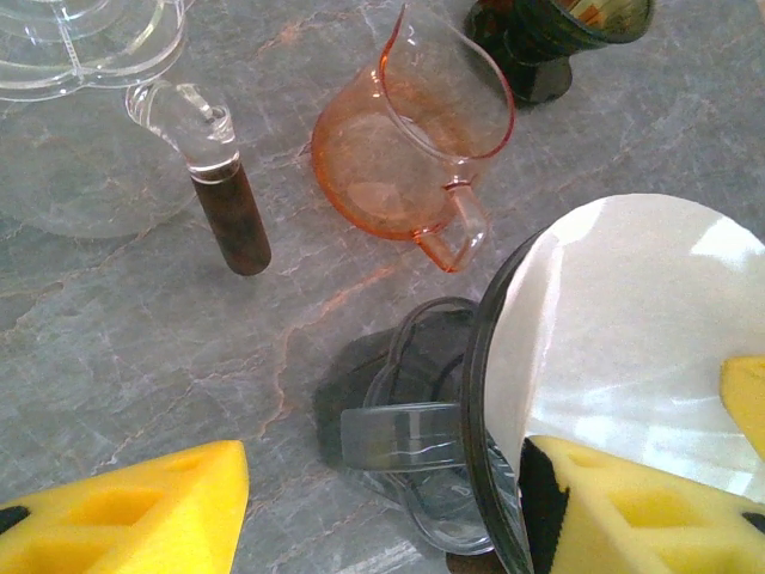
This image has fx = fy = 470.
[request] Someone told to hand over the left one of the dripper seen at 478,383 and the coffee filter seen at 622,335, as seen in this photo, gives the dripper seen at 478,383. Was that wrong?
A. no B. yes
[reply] A
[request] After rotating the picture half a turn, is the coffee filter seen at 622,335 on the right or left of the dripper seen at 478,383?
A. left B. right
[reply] A
